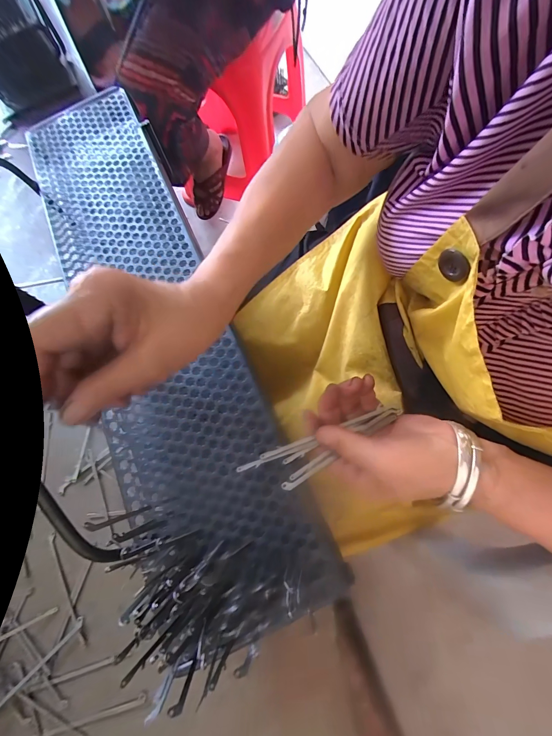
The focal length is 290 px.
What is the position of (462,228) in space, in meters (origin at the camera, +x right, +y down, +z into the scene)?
(0.119, -0.088, 0.186)

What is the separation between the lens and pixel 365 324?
30.9 cm

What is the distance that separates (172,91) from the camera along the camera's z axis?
47.4cm

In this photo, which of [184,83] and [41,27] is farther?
[184,83]

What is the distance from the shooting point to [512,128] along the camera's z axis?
15.5 centimetres

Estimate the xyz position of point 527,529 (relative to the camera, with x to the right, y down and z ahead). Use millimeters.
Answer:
(164, 105, 191)

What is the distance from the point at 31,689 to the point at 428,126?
58.2cm

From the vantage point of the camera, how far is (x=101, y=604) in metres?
0.295

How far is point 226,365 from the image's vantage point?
0.268 metres

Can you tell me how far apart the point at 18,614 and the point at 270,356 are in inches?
14.97

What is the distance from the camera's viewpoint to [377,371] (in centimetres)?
31.8

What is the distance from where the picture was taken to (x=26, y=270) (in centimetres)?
41.5

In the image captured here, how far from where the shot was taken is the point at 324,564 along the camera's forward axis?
0.713 ft

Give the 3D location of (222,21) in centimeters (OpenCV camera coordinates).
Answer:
(-9.2, -59.9, 50.7)

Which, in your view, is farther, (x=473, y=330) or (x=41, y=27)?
(x=41, y=27)

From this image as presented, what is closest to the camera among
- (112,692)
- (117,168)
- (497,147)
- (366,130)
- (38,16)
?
(497,147)

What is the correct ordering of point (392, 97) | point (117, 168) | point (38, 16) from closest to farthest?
point (392, 97)
point (117, 168)
point (38, 16)

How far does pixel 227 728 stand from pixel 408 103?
1.717 ft

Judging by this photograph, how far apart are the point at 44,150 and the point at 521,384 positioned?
0.549 metres

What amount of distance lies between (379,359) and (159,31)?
1.860ft

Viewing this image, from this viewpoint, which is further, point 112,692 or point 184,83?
point 184,83

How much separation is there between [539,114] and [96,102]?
0.452 m

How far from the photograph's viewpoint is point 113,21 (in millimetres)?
521
